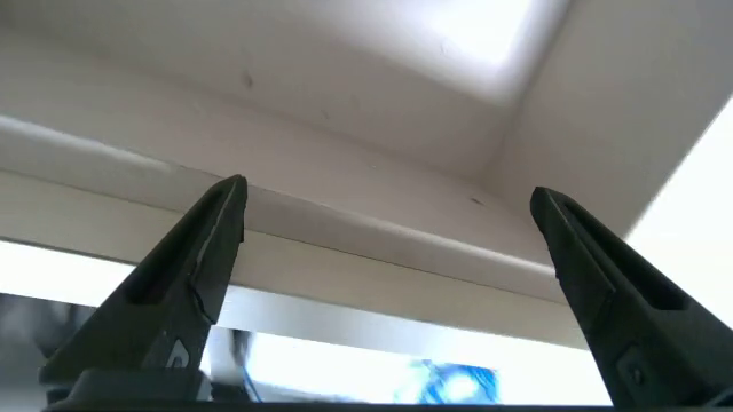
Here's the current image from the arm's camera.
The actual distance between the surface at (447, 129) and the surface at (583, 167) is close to 10.7 cm.
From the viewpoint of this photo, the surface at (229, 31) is 23.4 cm away.
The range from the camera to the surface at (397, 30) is 25.0 cm.
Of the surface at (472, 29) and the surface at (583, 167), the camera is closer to the surface at (583, 167).
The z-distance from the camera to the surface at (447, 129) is 28.6 cm.
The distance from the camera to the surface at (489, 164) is 28.8 cm.
